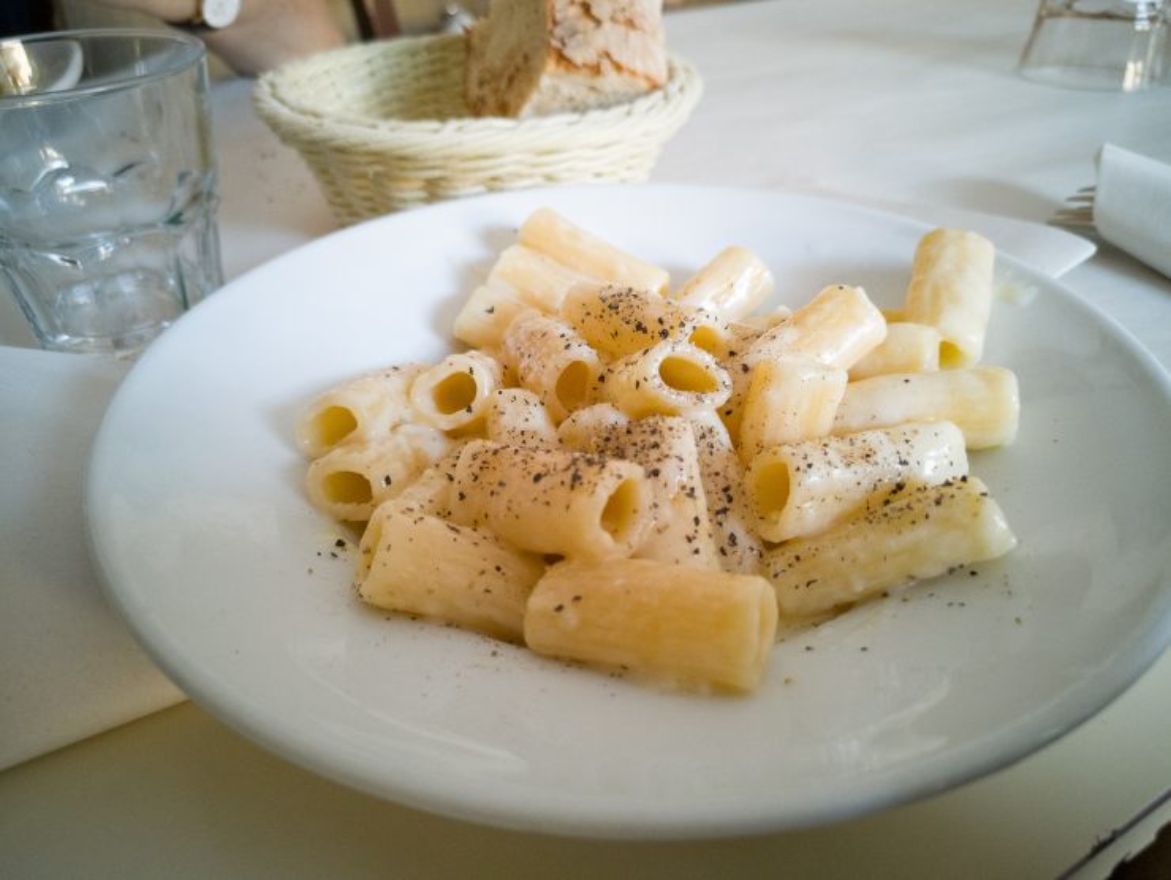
**Question:** how long is the thing, the rigatoni pasta at <670, 458>
**Answer:** 6.4 inches

**Question:** In the real world, how wide is the pasta tube at <657, 622>?
**Answer:** 0.8 inches

**Question:** How far off is the pasta tube at <657, 622> from whoever took this picture?
**Answer:** 8.7 inches

**Question:** Along whichever side is longest, how long is the pasta tube at <657, 622>?
**Answer:** 1.9 inches

**Question:** which of the wicker bread basket and the rigatoni pasta at <670, 458> does the camera see from farther away
**Answer:** the wicker bread basket

